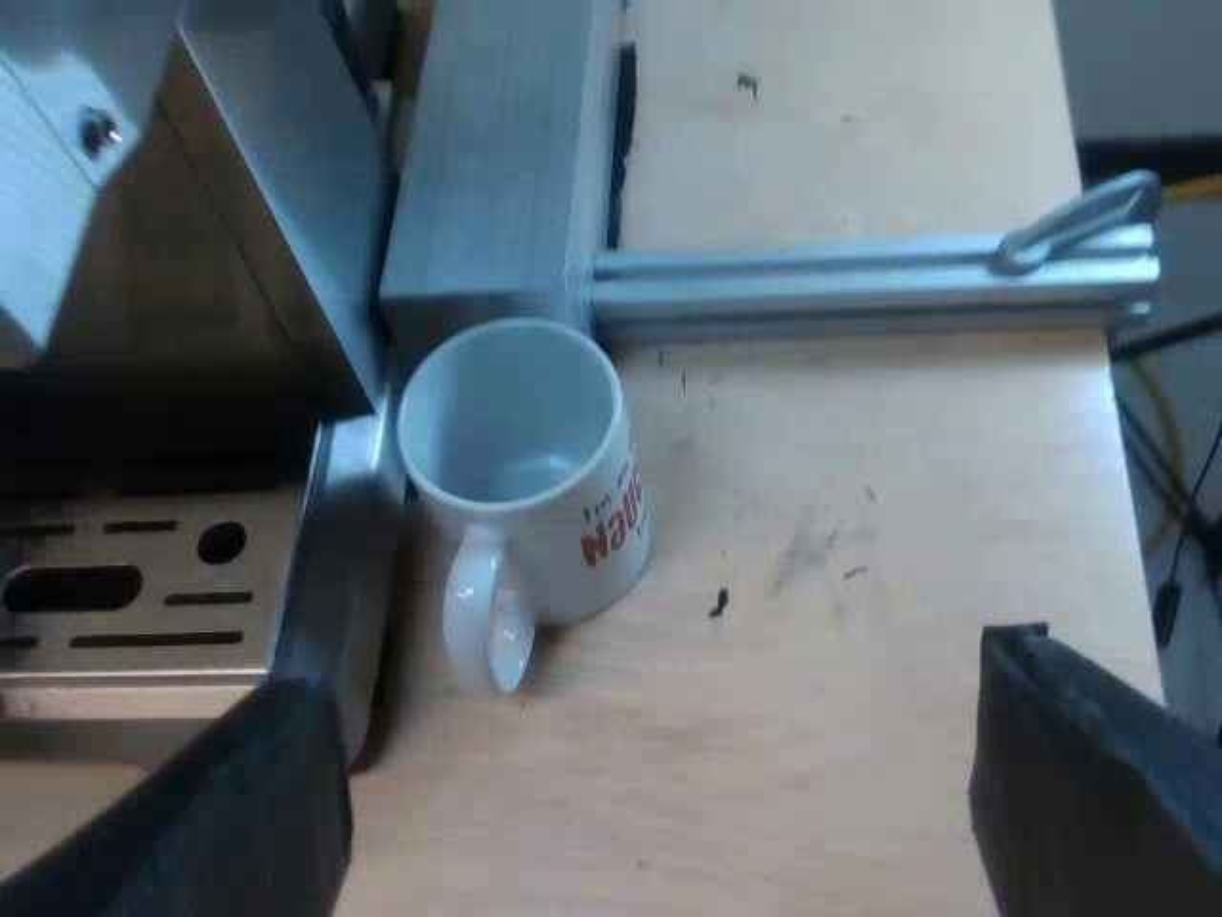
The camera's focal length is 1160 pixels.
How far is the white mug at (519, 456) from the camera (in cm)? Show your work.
Physical span: about 12.0 cm
Edge pixels: (489, 324), (558, 622)
Span in the image = sqrt((558 - 489)^2 + (622 - 324)^2) = 306 px
Depth = focal length * physical span / span in the image = 1160 * 12.0 / 306 = 45.5 cm
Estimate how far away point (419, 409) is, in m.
0.423
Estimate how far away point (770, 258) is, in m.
0.513
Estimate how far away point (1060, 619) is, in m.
0.448
